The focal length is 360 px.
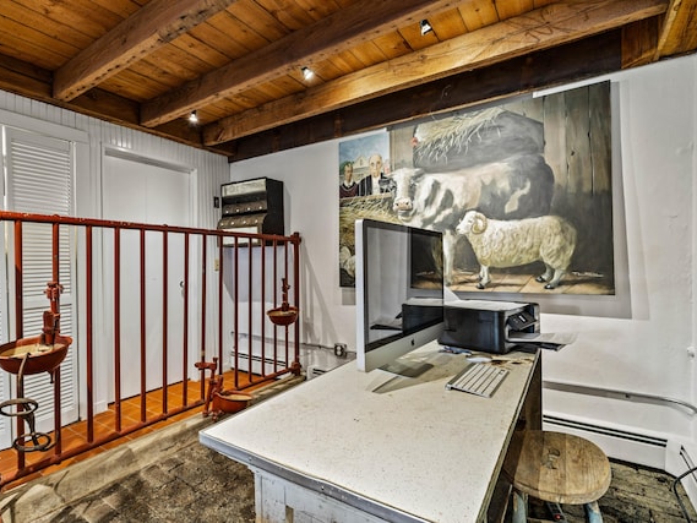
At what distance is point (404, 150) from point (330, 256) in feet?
3.44

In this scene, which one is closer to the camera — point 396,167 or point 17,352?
point 17,352

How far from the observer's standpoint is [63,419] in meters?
2.58

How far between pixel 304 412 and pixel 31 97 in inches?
115

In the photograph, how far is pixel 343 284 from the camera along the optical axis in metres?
2.92

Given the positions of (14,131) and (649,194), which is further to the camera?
(14,131)

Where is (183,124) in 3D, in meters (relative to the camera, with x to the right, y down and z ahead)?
(-1.53, -1.27, 3.28)

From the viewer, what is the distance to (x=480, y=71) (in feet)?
7.66

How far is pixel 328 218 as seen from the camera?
3.03m

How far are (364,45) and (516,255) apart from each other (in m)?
1.58

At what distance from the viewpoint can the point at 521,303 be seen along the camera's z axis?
6.71ft

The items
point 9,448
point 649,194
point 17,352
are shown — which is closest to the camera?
point 17,352

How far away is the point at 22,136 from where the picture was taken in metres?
2.38

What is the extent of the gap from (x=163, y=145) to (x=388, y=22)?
2.42 metres

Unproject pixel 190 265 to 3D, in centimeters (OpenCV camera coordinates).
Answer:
(-155, 4, 347)

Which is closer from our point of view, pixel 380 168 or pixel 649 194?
pixel 649 194

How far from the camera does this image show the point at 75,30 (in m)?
2.00

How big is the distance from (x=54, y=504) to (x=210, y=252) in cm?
247

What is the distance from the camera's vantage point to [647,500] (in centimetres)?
168

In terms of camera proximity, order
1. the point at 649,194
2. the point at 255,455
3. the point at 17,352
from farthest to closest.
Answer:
the point at 649,194 > the point at 17,352 > the point at 255,455

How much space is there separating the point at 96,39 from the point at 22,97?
0.80m

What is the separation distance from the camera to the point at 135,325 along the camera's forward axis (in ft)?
10.3

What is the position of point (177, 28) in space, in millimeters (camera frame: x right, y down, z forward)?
(-841, -1140, 1733)
